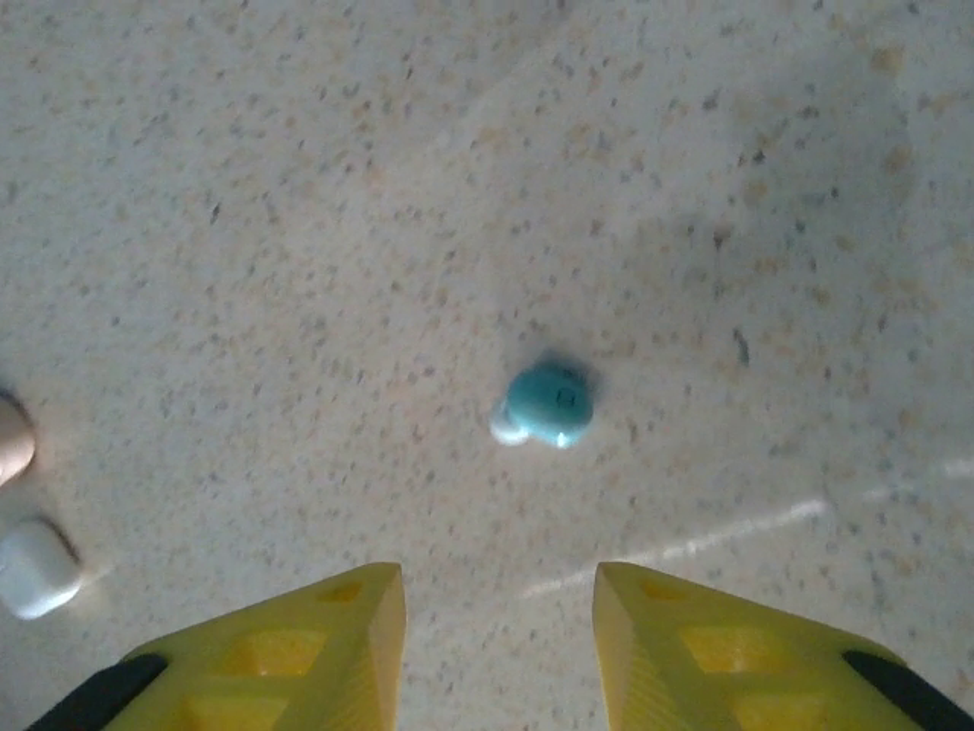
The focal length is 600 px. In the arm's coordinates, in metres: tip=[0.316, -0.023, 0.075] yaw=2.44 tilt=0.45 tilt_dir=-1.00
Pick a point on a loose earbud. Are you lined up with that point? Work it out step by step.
Loose earbud: pixel (545, 407)
Going straight down, the gripper lands at: (604, 433)
Gap right in the picture ≈ -0.011 m
Gap up in the picture ≈ 0.010 m
Picture right, in the arm's axes = (cos(yaw), sin(yaw)) = (cos(2.44), sin(2.44)) = (-0.764, 0.645)
Picture up, in the arm's axes = (-sin(yaw), cos(yaw)) = (-0.645, -0.764)
Move = gap right × picture right + gap up × picture up = -0.011 × (-0.764, 0.645) + 0.010 × (-0.645, -0.764) = (0.002, -0.015) m
Target = tip + move = (0.316, -0.023) + (0.002, -0.015) = (0.318, -0.038) m
Distance to move = √(0.002² + (-0.015)²) = 0.015 m
Lined up (within 0.02 m)? 0.015 < 0.02, so yes
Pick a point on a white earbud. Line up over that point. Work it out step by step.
White earbud: pixel (34, 568)
Going straight down, the gripper lands at: (604, 433)
Gap right in the picture ≈ -0.269 m
Gap up in the picture ≈ -0.114 m
Picture right, in the arm's axes = (cos(yaw), sin(yaw)) = (cos(2.44), sin(2.44)) = (-0.764, 0.645)
Picture up, in the arm's axes = (-sin(yaw), cos(yaw)) = (-0.645, -0.764)
Move = gap right × picture right + gap up × picture up = -0.269 × (-0.764, 0.645) + (-0.114) × (-0.645, -0.764) = (0.279, -0.086) m
Target = tip + move = (0.316, -0.023) + (0.279, -0.086) = (0.595, -0.109) m
Distance to move = √(0.279² + (-0.086)²) = 0.292 m
Lined up already (within 0.02 m)? 0.292 ≥ 0.02, so no
